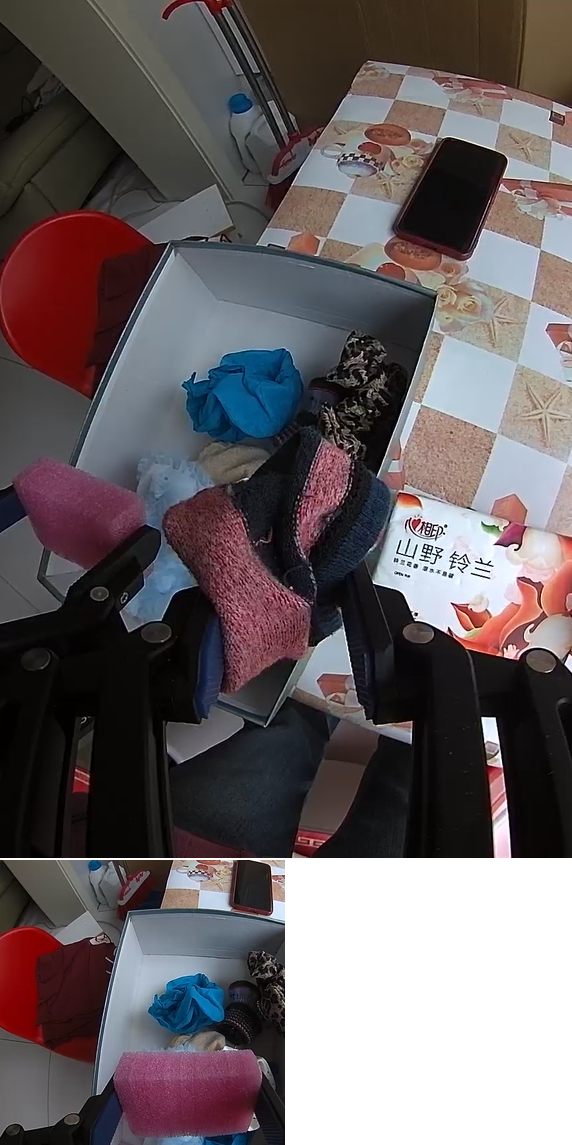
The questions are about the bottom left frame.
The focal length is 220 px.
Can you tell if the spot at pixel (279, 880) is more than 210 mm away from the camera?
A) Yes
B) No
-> A)
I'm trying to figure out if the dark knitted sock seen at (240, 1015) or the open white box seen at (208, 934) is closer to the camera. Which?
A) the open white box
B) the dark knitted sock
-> B)
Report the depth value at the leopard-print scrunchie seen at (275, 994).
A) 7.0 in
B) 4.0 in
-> A)
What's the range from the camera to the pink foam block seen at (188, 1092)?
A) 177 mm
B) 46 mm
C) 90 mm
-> C)
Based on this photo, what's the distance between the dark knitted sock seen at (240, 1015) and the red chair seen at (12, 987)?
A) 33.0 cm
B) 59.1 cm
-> B)
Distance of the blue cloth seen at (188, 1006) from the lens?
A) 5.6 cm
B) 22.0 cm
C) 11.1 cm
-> B)
